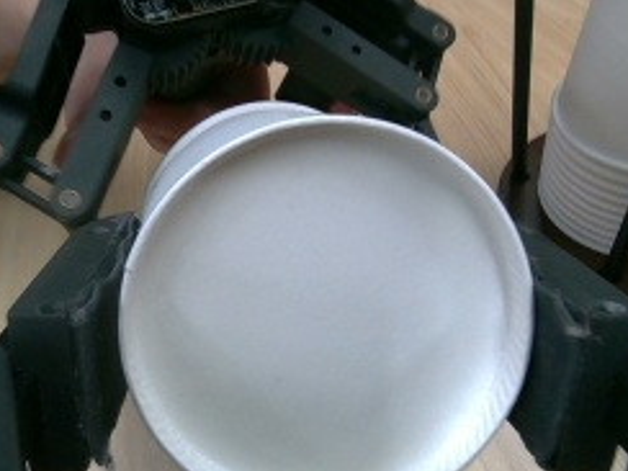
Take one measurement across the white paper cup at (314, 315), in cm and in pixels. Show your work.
Actual span ≈ 5.7 cm
Endpoints: (122, 281), (530, 354)
Span in the image = √((530 - 122)² + (354 - 281)²) = 414 px
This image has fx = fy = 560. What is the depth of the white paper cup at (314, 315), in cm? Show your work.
Depth = focal length × actual span / span in the image = 560 × 5.7 / 414 = 7.7 cm
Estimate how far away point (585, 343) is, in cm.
6.9
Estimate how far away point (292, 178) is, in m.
0.076
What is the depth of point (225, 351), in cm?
8.0
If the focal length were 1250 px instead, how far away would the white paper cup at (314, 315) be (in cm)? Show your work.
Depth = focal length × actual span / span in the image = 1250 × 5.7 / 414 = 17.2 cm
